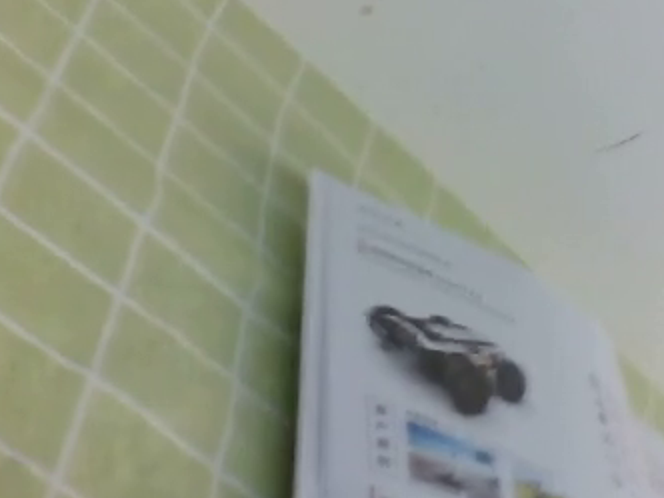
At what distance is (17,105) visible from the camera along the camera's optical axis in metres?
0.42

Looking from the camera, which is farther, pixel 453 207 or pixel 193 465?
pixel 453 207

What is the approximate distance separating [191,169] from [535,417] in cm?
17.1

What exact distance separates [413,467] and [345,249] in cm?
11.7

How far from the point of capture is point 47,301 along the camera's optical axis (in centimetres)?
36.5

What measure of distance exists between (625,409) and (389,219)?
0.14 m

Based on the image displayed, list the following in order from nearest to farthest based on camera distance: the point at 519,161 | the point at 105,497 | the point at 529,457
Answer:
the point at 105,497 → the point at 529,457 → the point at 519,161

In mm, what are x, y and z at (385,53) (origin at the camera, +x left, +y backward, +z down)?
(-27, -625, -101)

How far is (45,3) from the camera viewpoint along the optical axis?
478 mm

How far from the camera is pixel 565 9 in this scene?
59.9 cm

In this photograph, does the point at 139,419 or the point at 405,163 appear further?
the point at 405,163

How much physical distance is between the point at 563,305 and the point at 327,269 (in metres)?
0.15

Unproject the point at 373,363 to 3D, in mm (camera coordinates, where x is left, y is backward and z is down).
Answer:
(-15, -447, 42)

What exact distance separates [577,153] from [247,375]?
296mm

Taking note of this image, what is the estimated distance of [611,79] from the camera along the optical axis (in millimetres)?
620

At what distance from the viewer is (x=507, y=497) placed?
43.6 cm

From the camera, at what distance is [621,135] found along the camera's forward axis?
638 millimetres

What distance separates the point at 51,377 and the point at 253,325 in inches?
4.31

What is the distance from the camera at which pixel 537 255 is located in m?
0.69

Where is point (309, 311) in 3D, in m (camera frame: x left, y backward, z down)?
(0.009, -0.454, 0.023)

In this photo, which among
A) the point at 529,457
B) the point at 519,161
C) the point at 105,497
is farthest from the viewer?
the point at 519,161

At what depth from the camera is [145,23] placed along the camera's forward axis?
0.53m
